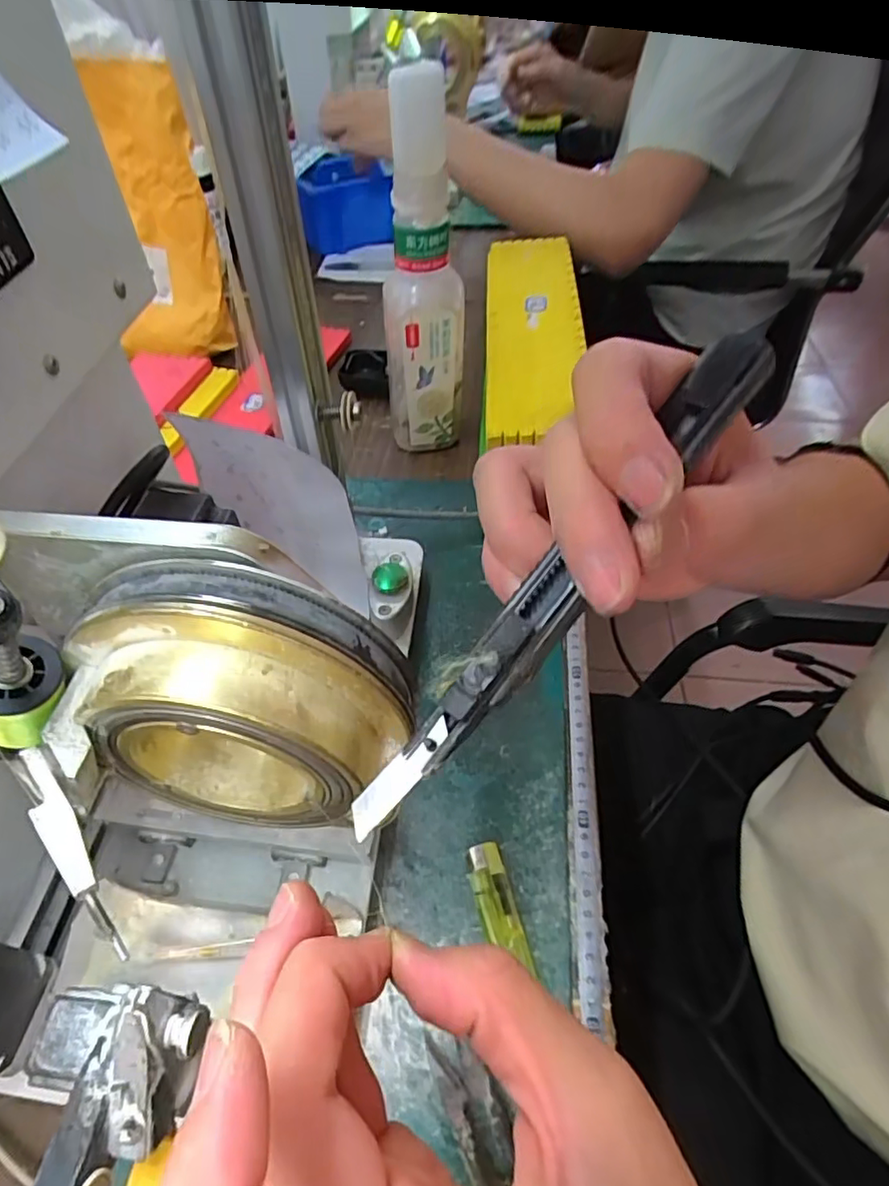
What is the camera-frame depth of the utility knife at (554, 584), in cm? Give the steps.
Opposite edges: (759, 337), (358, 837)
Real span across the line of sight ≈ 17.0 cm
Span in pixels = sqrt((759 - 358)^2 + (837 - 337)^2) = 641 px
Focal length ≈ 590 px
Depth = focal length * real span / span in pixels = 590 * 17.0 / 641 = 15.6 cm
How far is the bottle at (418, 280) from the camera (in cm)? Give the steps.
Opposite edges: (423, 60), (423, 452)
Real span across the line of sight ≈ 30.6 cm
Span in pixels = 452 - 60 = 392 px
Depth = focal length * real span / span in pixels = 590 * 30.6 / 392 = 46.1 cm
